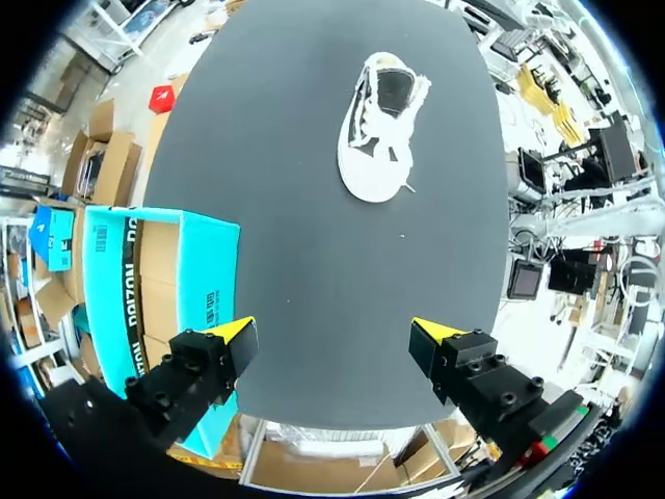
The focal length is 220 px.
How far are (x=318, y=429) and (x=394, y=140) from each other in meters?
0.502

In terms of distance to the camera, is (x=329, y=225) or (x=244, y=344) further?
(x=329, y=225)

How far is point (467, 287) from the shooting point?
12.64 inches

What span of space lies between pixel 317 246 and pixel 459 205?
241 mm

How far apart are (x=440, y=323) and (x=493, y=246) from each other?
169 mm

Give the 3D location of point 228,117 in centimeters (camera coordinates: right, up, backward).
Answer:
(-18.1, 21.5, -29.8)

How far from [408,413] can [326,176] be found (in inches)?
18.14

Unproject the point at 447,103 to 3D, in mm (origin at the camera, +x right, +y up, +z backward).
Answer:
(215, 268, -315)

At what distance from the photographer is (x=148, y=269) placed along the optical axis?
0.946 feet

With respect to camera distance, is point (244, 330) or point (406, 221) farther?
point (406, 221)

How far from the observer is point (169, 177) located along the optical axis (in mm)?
294

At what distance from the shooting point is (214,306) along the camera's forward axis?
0.233m

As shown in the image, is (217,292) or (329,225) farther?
(329,225)

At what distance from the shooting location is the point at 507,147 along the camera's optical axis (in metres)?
1.124

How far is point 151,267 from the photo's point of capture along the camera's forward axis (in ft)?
0.947

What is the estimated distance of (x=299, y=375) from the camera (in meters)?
0.309

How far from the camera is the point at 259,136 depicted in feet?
0.988

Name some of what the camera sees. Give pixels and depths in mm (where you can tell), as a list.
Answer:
- shoebox [125,290]
- shoe [380,129]: 233 mm
